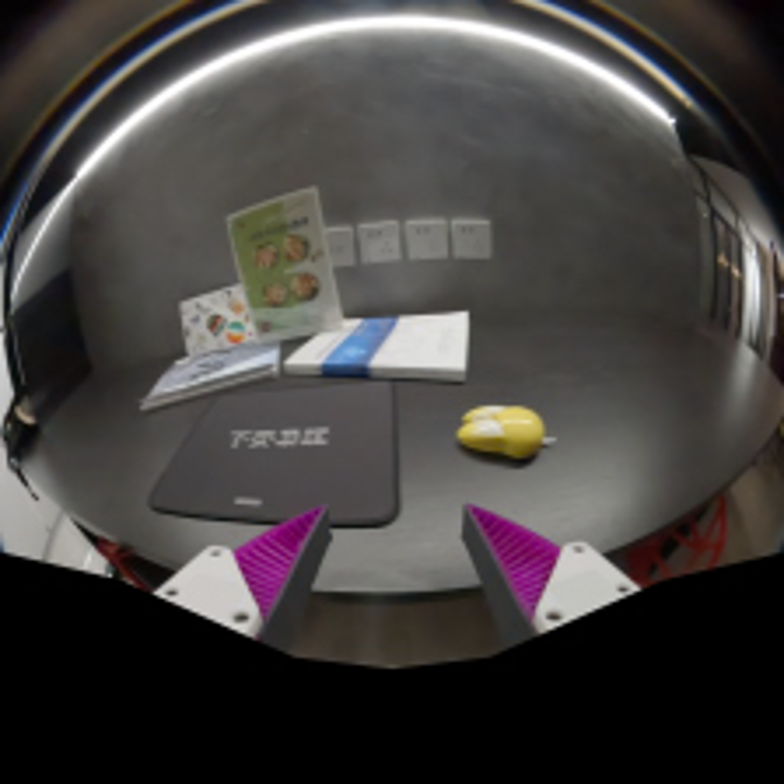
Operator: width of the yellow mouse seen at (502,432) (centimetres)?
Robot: around 4.8 cm
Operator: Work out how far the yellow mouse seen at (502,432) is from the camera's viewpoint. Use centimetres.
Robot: around 29.2 cm
